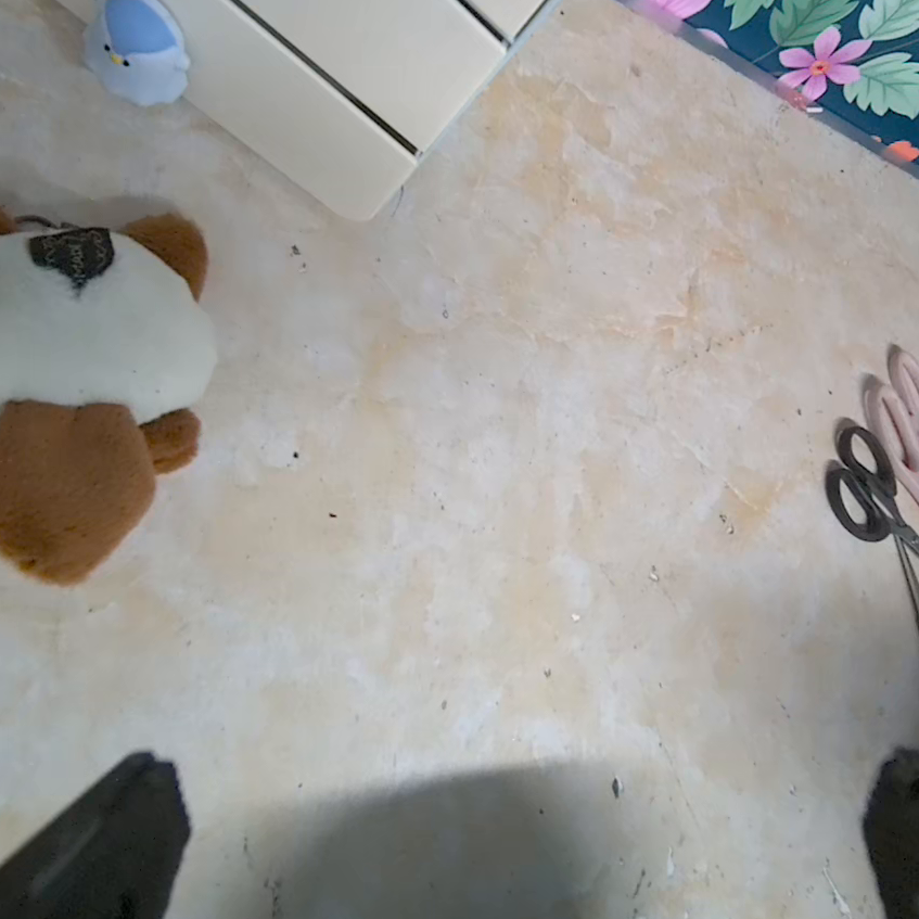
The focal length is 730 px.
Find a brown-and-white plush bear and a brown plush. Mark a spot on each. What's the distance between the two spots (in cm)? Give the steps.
Brown-and-white plush bear: pixel (54, 345), depth ≈ 18.4 cm
Brown plush: pixel (61, 462), depth ≈ 17.9 cm
Offset in the image plane ≈ 2.8 cm
Depth offset = 18.4 − 17.9 = 0.5 cm
Total distance = √(offset in the image plane² + depth offset²) = √(2.8² + 0.5²) = 2.8 cm
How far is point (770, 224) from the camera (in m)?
0.434
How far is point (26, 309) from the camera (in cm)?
18.2
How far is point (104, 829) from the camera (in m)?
0.077
